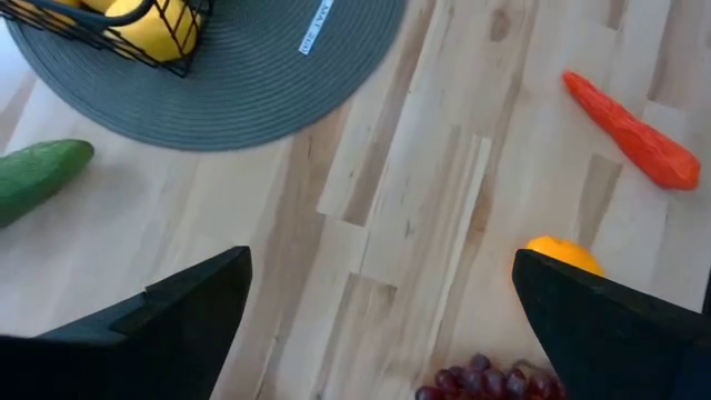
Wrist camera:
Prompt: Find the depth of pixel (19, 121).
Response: 29.9 cm

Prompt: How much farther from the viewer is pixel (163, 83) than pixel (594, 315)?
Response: 23.3 cm

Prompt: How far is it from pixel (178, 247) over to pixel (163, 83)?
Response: 14.2 cm

